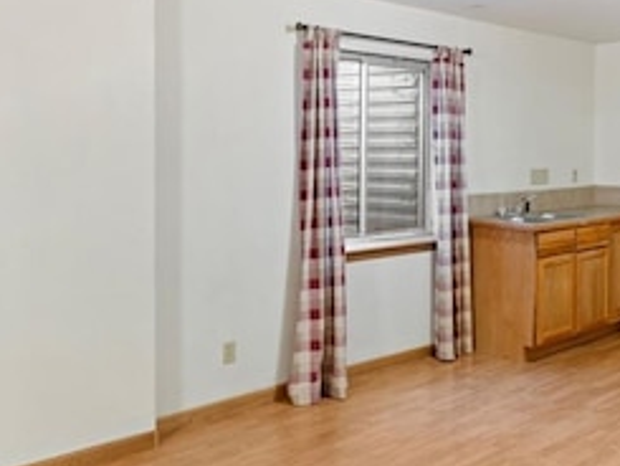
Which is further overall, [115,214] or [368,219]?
[368,219]

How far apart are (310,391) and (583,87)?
3652mm

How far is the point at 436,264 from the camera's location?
4.96 meters

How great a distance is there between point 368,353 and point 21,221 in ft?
7.52

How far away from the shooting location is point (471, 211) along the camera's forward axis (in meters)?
5.29

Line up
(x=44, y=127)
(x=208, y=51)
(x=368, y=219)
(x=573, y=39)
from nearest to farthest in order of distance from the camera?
(x=44, y=127) < (x=208, y=51) < (x=368, y=219) < (x=573, y=39)

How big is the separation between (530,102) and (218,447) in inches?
138

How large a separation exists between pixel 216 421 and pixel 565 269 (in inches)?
98.9

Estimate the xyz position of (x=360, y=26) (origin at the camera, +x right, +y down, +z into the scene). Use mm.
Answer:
(323, -1266, 4491)

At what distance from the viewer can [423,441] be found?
365 cm

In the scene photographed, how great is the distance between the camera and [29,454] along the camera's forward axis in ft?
11.2

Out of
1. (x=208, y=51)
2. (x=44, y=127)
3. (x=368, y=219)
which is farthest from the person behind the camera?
(x=368, y=219)

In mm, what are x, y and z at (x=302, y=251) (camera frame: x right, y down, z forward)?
(-22, 96, 4269)

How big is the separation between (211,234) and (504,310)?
214cm

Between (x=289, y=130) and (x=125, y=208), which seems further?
(x=289, y=130)

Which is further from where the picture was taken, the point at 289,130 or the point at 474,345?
the point at 474,345

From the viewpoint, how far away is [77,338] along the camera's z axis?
11.5ft

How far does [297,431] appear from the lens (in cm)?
385

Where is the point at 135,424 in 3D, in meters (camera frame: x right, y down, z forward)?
(-0.79, 0.88, 3.68)

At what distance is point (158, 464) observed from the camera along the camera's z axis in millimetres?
3552

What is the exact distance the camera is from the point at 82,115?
3.41 meters

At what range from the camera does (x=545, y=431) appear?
12.1ft

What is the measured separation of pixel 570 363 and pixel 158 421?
2.66 meters
